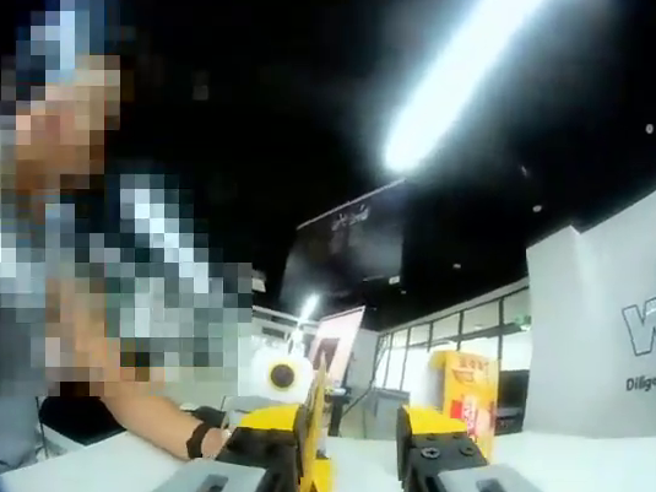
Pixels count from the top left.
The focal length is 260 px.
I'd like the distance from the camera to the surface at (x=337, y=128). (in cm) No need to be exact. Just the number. 204
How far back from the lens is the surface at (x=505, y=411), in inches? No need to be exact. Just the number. 72
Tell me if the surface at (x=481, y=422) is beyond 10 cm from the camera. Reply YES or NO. YES
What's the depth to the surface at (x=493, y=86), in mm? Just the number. 1368
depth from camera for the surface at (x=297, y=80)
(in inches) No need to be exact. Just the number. 67
